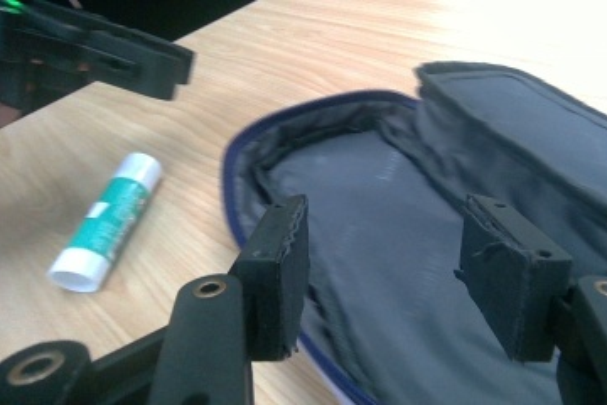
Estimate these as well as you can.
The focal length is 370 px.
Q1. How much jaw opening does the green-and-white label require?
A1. about 2.6 centimetres

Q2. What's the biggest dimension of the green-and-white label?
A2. about 9.8 centimetres

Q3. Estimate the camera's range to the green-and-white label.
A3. about 22.0 centimetres

